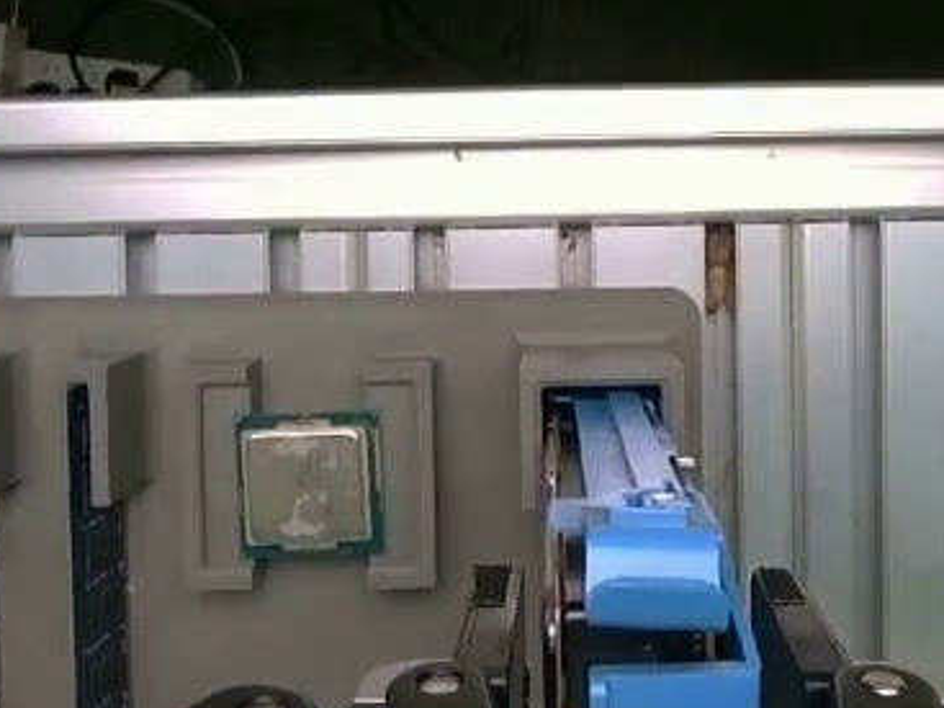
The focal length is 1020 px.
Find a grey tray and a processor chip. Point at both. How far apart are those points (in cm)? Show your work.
Grey tray: pixel (456, 333), depth: about 27.0 cm
Processor chip: pixel (304, 482), depth: about 25.7 cm
Gap across the image: about 5.2 cm
Depth gap = 27.0 - 25.7 = 1.3 cm
Total distance = sqrt(gap across the image^2 + depth gap^2) = sqrt(5.2^2 + 1.3^2) = 5.4 cm
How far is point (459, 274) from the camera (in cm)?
27.7
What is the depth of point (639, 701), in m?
0.118
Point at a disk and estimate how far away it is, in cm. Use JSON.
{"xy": [631, 475], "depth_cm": 16.6}
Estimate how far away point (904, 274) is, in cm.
28.0
